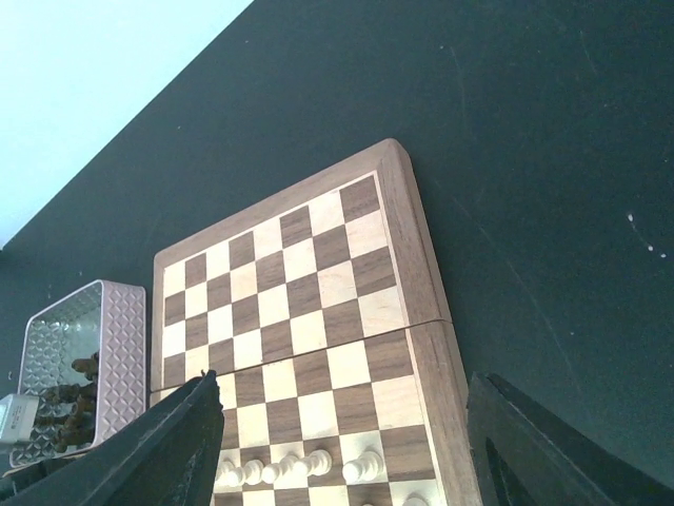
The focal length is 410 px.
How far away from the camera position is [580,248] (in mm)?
246

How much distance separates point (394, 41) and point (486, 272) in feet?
0.745

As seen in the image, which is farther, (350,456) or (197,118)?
(197,118)

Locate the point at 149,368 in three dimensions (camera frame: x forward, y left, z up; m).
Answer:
(0.441, 0.198, -0.123)

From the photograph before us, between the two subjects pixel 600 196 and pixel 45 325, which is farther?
pixel 45 325

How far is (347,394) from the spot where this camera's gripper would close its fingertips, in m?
0.193

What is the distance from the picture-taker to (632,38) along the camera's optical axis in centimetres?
26.0

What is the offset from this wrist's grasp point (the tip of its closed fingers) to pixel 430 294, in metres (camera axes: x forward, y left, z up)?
(0.168, -0.059, 0.007)

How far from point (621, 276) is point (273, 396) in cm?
24.3

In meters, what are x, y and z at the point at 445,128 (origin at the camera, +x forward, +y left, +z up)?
(0.316, -0.087, 0.097)

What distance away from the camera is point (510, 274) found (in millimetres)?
264

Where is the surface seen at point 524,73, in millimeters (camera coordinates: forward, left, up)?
(292, -138, 129)

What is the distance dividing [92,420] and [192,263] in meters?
0.228

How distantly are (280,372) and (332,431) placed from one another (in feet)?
0.198

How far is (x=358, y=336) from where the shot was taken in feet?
0.933

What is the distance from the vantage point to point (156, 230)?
0.496 metres

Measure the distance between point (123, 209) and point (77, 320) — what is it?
0.160m

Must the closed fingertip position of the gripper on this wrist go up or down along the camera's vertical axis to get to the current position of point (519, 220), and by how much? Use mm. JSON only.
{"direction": "up", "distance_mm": 55}

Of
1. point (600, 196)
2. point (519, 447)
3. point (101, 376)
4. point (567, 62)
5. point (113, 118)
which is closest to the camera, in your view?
point (519, 447)

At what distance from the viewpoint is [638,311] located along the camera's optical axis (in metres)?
0.223

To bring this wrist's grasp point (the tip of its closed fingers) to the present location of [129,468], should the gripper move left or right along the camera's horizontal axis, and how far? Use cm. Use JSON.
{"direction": "left", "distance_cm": 3.1}

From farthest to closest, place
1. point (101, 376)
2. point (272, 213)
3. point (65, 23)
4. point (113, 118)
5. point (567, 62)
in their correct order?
point (113, 118), point (65, 23), point (101, 376), point (272, 213), point (567, 62)

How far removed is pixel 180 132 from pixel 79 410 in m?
0.343

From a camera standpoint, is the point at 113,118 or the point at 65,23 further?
the point at 113,118

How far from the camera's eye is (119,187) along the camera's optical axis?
57.6 cm

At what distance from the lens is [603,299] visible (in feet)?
0.764

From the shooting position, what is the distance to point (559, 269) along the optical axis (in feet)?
0.818
